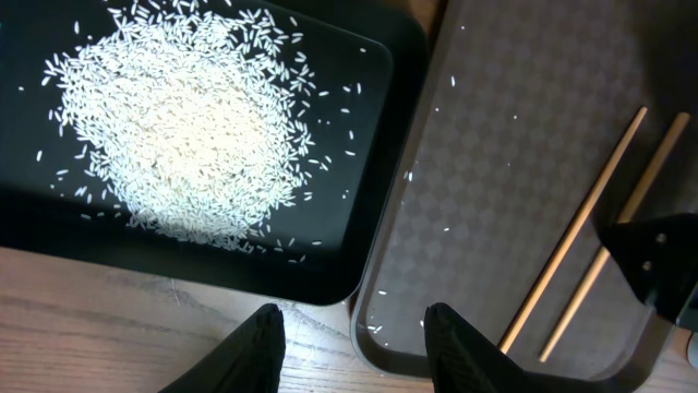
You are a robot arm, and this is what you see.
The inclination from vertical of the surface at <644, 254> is 18°.
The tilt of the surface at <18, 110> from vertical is 89°.
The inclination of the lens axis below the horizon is 74°.
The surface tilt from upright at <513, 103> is 89°.
